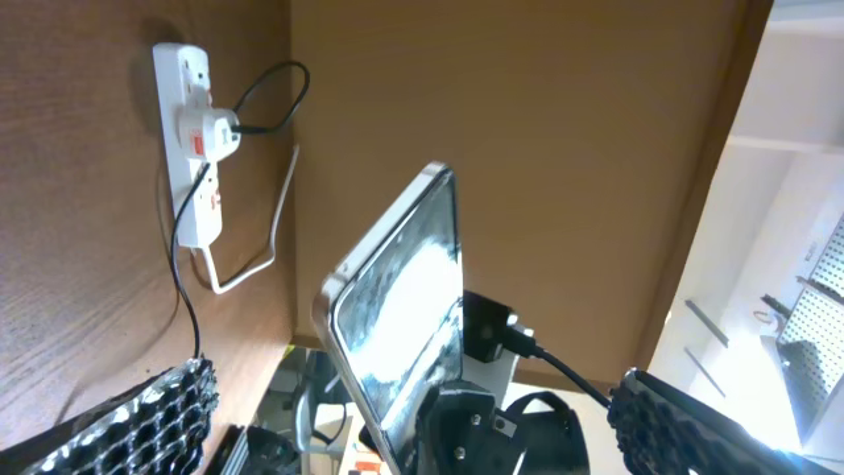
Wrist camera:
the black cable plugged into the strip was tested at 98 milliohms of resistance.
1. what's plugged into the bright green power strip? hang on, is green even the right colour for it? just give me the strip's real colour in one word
white
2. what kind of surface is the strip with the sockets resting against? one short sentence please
it's against a brown wood-grain surface.
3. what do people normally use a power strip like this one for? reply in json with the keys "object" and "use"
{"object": "power strip", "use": "plugging several electrical devices into one outlet"}
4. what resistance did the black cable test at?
98 milliohms
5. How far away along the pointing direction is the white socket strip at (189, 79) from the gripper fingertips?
14.3 inches
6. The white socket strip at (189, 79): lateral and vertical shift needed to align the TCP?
left 8.8 inches / up 1.2 inches
